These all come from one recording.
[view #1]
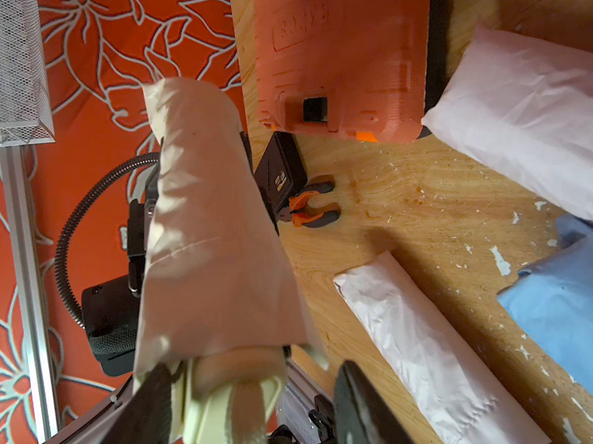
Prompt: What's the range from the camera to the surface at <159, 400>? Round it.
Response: 8 cm

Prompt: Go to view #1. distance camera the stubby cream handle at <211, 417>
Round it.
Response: 10 cm

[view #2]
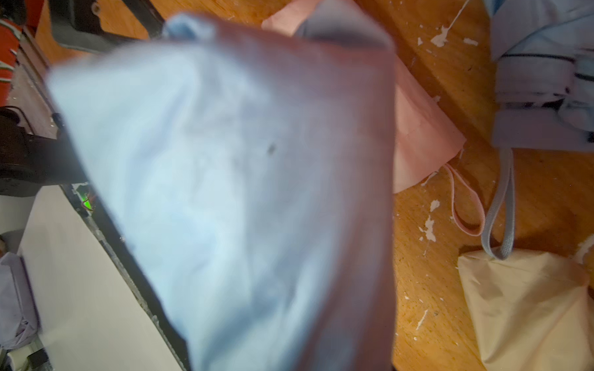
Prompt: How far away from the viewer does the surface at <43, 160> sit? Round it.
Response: 28 cm

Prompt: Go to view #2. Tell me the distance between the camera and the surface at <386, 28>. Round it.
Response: 19 cm

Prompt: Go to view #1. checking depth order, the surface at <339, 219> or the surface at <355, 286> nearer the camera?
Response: The surface at <355, 286>

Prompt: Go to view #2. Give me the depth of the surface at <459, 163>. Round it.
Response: 18 cm

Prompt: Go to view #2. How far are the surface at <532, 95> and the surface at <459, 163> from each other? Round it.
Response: 6 cm

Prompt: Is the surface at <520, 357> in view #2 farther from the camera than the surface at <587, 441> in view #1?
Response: Nope

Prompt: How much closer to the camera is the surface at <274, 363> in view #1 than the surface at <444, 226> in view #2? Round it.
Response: 9 cm

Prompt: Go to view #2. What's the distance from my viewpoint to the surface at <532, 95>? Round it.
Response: 13 cm

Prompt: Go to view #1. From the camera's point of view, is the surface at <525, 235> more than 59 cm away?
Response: Nope

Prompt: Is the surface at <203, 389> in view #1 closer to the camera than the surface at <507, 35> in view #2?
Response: Yep

